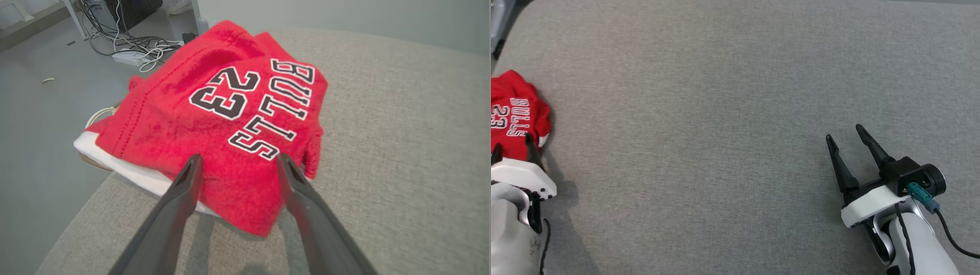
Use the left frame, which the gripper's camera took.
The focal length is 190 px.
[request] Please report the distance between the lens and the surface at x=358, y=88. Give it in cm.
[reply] 17.9cm
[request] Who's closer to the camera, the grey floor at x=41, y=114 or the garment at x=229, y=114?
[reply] the garment
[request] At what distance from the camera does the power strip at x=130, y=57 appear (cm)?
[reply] 101.4cm
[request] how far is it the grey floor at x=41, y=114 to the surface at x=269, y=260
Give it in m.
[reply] 1.194m
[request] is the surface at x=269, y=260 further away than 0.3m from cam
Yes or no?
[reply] no
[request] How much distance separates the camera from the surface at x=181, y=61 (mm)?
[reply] 112mm
